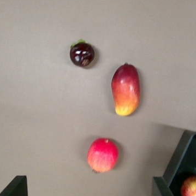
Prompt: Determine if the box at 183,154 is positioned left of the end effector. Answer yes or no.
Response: No

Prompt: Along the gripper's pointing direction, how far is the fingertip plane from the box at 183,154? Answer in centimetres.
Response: Approximately 25.8 centimetres

